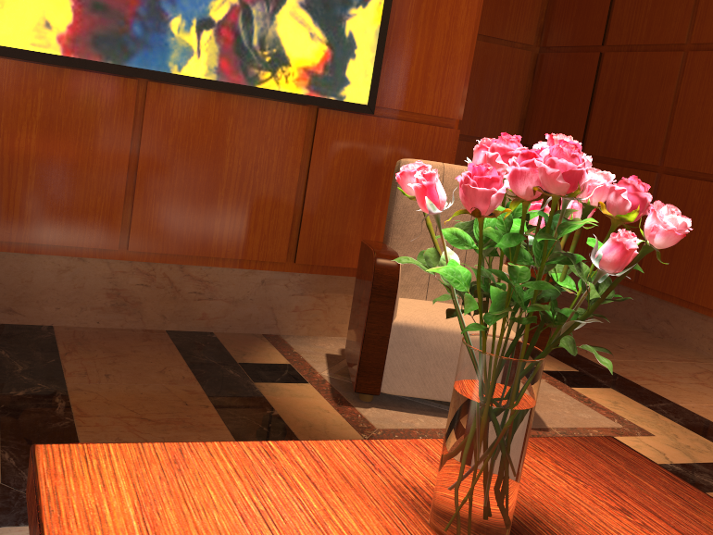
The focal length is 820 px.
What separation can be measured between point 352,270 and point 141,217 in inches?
42.9

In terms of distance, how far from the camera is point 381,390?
3.27 m

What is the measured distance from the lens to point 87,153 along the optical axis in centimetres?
344

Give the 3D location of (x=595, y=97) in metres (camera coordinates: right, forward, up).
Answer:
(1.77, 6.12, 1.26)

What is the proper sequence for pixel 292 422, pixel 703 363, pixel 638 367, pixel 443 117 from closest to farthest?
pixel 292 422 < pixel 443 117 < pixel 638 367 < pixel 703 363

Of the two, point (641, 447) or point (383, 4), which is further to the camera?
point (383, 4)

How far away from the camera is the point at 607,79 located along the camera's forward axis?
237 inches

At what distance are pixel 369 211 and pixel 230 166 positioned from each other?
75 centimetres

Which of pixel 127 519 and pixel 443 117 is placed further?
pixel 443 117

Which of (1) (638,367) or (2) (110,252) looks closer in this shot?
(2) (110,252)

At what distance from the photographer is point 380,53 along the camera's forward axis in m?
3.80

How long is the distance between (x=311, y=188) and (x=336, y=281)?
0.51 meters

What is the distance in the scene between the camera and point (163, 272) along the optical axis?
3.74 meters

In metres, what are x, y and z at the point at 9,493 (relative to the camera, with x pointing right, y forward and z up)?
(-0.91, 2.15, -0.60)

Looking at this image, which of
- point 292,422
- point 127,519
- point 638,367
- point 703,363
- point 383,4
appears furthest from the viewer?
point 703,363

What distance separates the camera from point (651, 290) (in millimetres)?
5551

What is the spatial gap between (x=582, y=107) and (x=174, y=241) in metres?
3.76

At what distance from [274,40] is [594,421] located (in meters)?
2.15

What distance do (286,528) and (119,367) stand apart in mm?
2219

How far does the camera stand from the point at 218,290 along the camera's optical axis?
152 inches

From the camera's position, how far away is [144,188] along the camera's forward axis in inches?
141

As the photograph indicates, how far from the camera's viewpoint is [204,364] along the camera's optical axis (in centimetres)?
343

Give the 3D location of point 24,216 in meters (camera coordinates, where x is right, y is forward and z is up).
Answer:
(-1.40, 3.40, 0.22)
